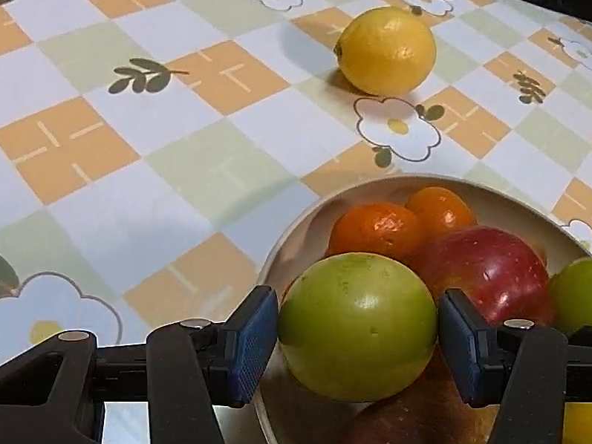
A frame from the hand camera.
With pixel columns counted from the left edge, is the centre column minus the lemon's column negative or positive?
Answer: Negative.
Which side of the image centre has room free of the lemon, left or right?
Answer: Left.
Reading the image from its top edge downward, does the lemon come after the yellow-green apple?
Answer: No.
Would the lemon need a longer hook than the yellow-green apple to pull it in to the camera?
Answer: Yes.
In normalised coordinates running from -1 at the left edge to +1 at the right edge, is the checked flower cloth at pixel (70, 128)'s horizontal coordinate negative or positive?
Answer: Negative.
